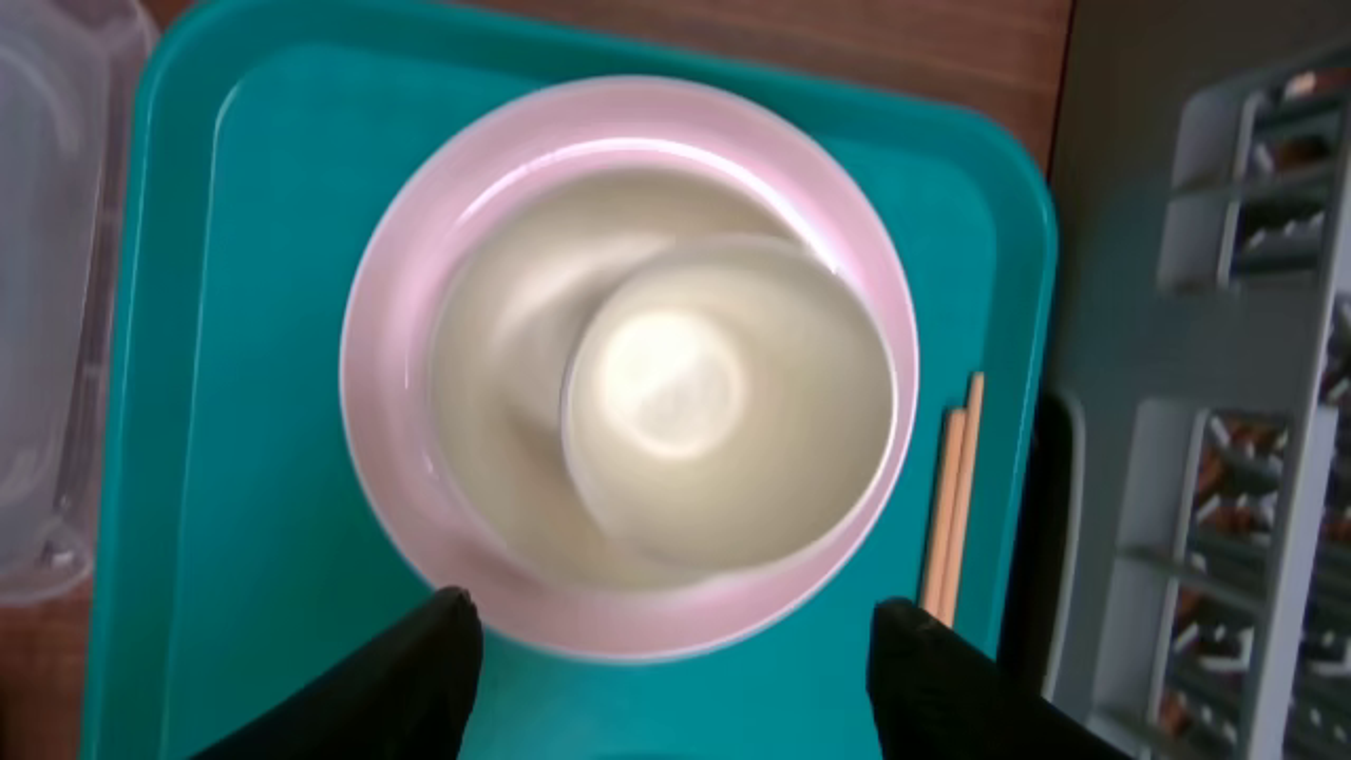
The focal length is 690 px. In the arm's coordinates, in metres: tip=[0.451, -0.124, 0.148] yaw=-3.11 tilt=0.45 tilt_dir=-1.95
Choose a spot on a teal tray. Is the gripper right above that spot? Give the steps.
Teal tray: pixel (307, 93)
Where the gripper would land: (598, 464)
Offset right in the image ≈ -0.091 m
Offset up in the image ≈ 0.118 m
Image right, in the arm's axes = (cos(yaw), sin(yaw)) = (cos(-3.11), sin(-3.11)) = (-1.000, -0.032)
Image up, in the arm's axes = (-sin(yaw), cos(yaw)) = (0.032, -1.000)
Move = offset right × image right + offset up × image up = -0.091 × (-1.000, -0.032) + 0.118 × (0.032, -1.000) = (0.095, -0.115) m
Target = tip + move = (0.451, -0.124) + (0.095, -0.115) = (0.546, -0.239) m
Length of the move = √(0.095² + (-0.115)²) = 0.149 m
Lined up (within 0.02 m)? 0.149 ≥ 0.02, so no
